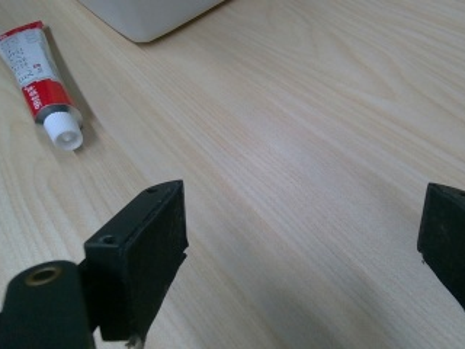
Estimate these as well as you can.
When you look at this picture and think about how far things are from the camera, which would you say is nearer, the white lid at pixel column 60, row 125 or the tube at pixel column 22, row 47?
white lid
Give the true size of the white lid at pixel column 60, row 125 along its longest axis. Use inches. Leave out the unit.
0.8
